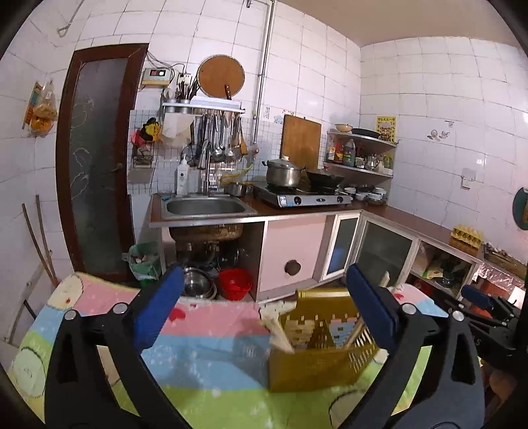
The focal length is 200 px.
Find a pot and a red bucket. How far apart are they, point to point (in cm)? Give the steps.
Pot: pixel (284, 172), depth ≈ 132.2 cm
Red bucket: pixel (234, 284), depth ≈ 128.2 cm
Difference across the image ≈ 80.9 cm
Depth difference = 132.2 − 128.2 = 4.0 cm
Distance = √(difference across the image² + depth difference²) = √(80.9² + 4.0²) = 81.0 cm
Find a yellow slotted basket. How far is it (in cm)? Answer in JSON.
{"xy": [307, 370], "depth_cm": 20.8}
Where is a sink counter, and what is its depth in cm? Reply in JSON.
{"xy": [205, 208], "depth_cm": 115.4}
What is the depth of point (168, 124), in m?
1.08
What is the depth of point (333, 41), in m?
1.60
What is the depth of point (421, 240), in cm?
109.9
